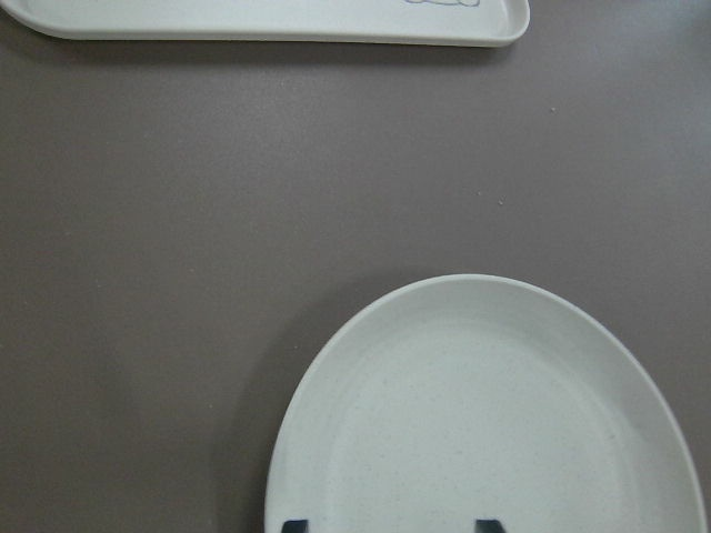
Distance to pixel (x=331, y=268) exceeds distance to pixel (x=220, y=415) by how much (meters)? 0.040 m farther.
Camera distance of pixel (x=558, y=443) (meters)? I'd say 0.275 m.
Pixel (x=72, y=254) and pixel (x=382, y=178): which one is nearer to the camera? Pixel (x=72, y=254), by the look of it.
distance pixel (x=331, y=268) and pixel (x=72, y=254)
Use meters. It's about 0.118 m.
Depth reading at pixel (x=566, y=446) (meters)? Its depth is about 0.275 m.
Pixel (x=209, y=247) — depth (meters)? About 0.247 m from the camera.
